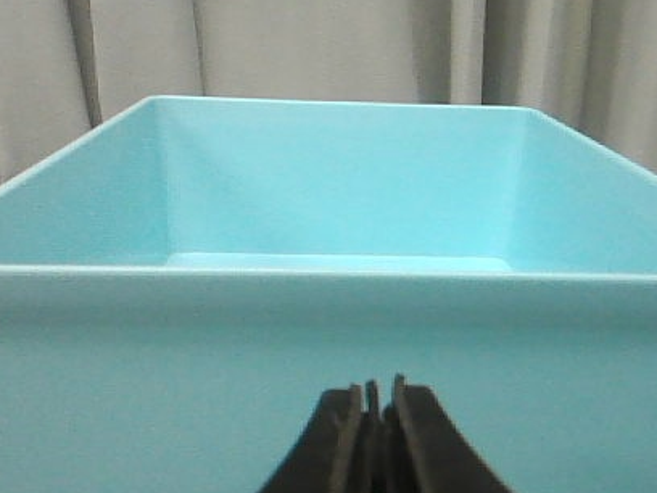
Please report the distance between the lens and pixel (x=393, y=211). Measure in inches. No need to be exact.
Roughly 20 in from the viewpoint.
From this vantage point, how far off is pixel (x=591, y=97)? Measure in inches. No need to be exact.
Depth: 28 in.
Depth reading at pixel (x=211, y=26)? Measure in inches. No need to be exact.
Its depth is about 26 in.
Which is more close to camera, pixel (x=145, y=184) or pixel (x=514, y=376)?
Closer: pixel (x=514, y=376)
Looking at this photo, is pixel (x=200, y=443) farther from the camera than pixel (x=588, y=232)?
no
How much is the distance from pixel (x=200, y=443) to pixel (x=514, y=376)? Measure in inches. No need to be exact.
Around 3 in, point to point.
